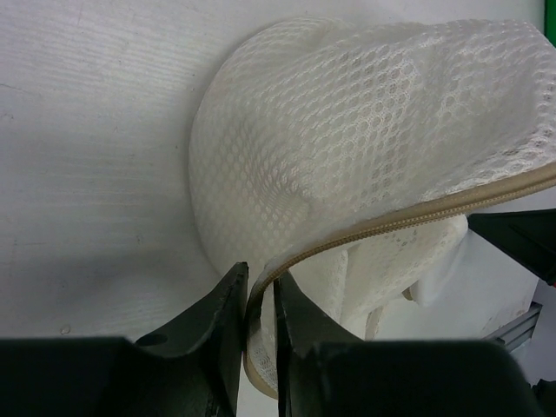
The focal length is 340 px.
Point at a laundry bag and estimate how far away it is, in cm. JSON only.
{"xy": [348, 142], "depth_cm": 13.0}
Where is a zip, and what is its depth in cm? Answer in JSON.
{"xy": [537, 180], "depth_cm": 9.2}
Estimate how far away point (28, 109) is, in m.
0.114
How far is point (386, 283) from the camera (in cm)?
16.8
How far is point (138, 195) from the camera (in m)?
0.144
